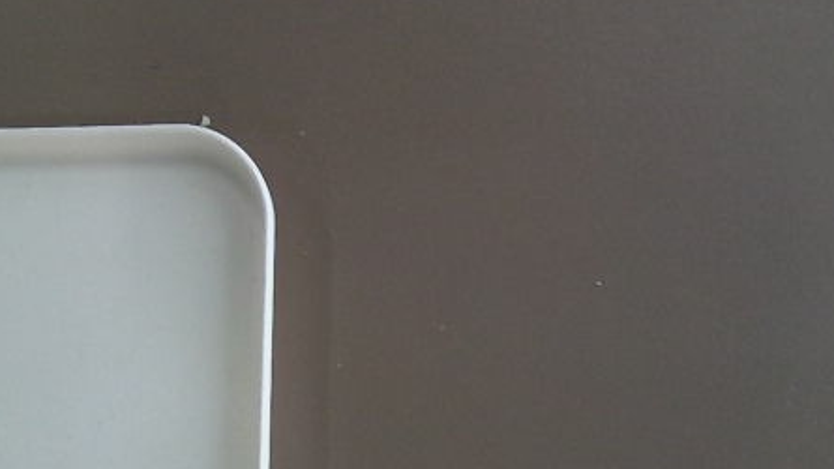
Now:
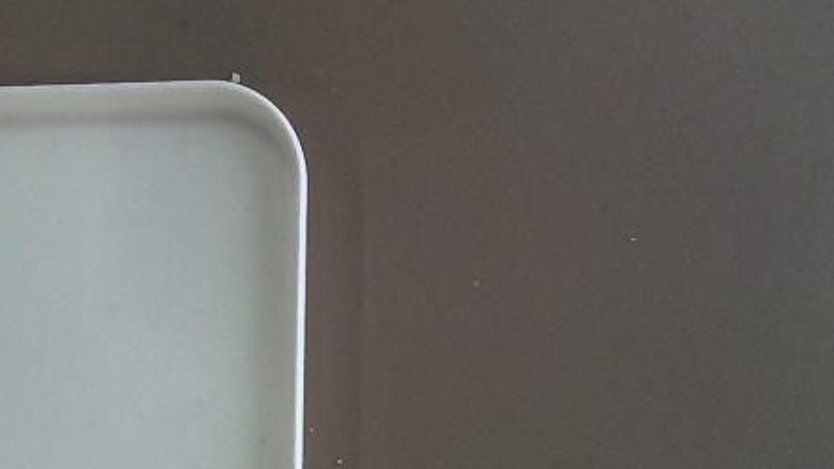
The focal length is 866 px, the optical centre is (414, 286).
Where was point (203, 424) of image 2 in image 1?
[170, 466]
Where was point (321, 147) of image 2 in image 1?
[289, 189]
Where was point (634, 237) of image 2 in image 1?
[599, 280]
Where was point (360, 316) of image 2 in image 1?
[327, 358]
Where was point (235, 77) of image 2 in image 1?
[204, 121]
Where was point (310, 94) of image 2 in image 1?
[278, 137]
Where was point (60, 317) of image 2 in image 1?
[30, 359]
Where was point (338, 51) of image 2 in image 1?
[305, 94]
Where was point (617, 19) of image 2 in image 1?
[581, 63]
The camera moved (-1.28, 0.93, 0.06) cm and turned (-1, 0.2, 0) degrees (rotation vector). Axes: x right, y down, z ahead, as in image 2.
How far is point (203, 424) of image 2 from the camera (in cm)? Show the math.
Same point in image 1: (170, 466)
Lens distortion: small
With the camera's turn undone = (170, 466) rotated by (1, -0.2, 0) degrees = (168, 450)
Parallax in x = 168 - 203 = -35 px
Pixels from centre = 168 - 414 = -246 px
Depth = (focal length * move right - pixels from centre * move ahead) / parallax = (866 * (-1.28) - (-246) * 0.06) / (-35) = (-1108.48 - (-14.76)) / (-35) = -1093.72 / (-35) = 31.2 cm
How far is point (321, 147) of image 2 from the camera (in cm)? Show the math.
Same point in image 1: (289, 189)
Lens distortion: small
With the camera's turn undone = (289, 189) rotated by (1, -0.2, 0) degrees = (286, 174)
Parallax in x = 286 - 321 = -35 px
Pixels from centre = 286 - 414 = -128 px
Depth = (focal length * move right - pixels from centre * move ahead) / parallax = (866 * (-1.28) - (-128) * 0.06) / (-35) = (-1108.48 - (-7.68)) / (-35) = -1100.8 / (-35) = 31.5 cm
